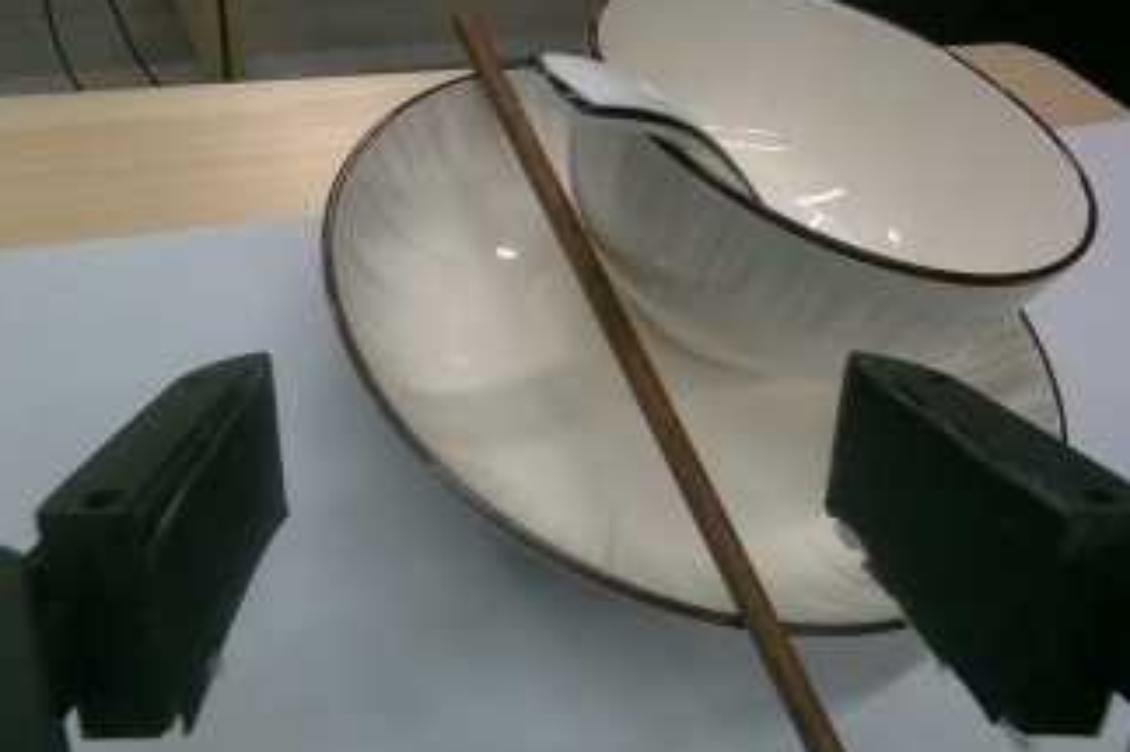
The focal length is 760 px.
Which side, right or left, should the arm veer to deliberately nudge the white ceramic bowl at column 921, row 218? right
From which side should air be blown at the white ceramic bowl at column 921, row 218 to move it toward the photo's middle, right or left? right
